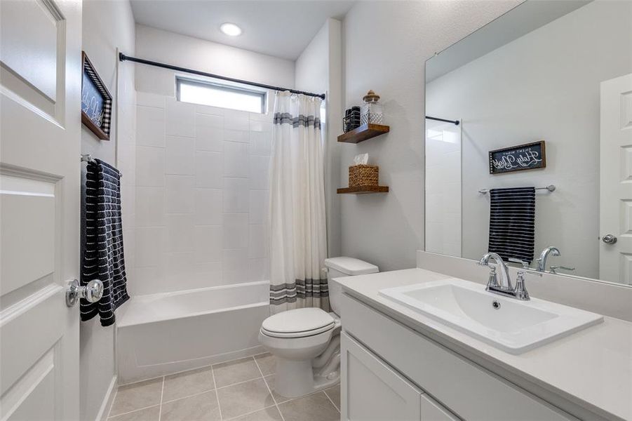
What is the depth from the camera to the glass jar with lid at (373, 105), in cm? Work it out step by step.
Edge pixels: (371, 90), (371, 123)
True size across the line of sight: about 21.8 cm
Size in pixels = 123 - 90 = 33 px
Focal length: about 280 px
Depth = focal length * true size / size in pixels = 280 * 21.8 / 33 = 185.0 cm
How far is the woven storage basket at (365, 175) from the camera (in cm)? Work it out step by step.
Edge pixels: (348, 175), (379, 175)
True size across the line of sight: about 20.1 cm
Size in pixels = 379 - 348 = 31 px
Depth = focal length * true size / size in pixels = 280 * 20.1 / 31 = 181.5 cm
